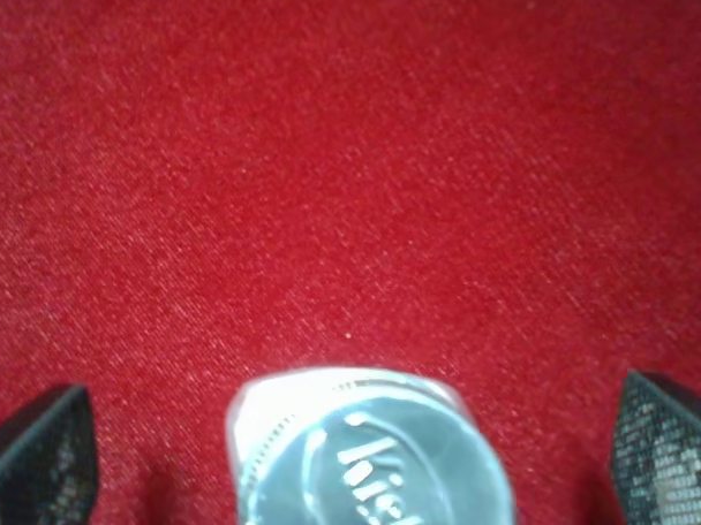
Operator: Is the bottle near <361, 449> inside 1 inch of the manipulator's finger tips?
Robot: No
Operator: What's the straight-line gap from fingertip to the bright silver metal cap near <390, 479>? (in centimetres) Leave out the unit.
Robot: 3.9
